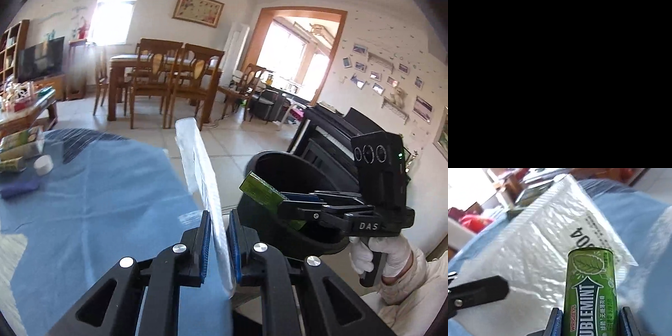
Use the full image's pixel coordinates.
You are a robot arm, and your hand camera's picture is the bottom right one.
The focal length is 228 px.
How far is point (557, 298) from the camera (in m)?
0.152
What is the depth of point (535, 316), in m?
0.152
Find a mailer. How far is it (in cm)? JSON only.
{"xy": [546, 252], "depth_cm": 16.1}
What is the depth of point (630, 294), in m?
0.230
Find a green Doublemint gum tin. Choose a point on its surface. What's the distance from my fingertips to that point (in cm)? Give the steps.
Where the fingertips would meet: pixel (589, 324), depth ≈ 12.9 cm
Green Doublemint gum tin: pixel (590, 310), depth ≈ 11.3 cm
Ahead = object depth - fingertip depth = 11.3 - 12.9 = -1.6 cm
Right of the fingertips ≈ 0.1 cm
Down from the fingertips ≈ -1.2 cm
Straight-line distance = √(ahead² + right² + down²) = √((-1.6)² + 0.1² + (-1.2)²) = 2.0 cm
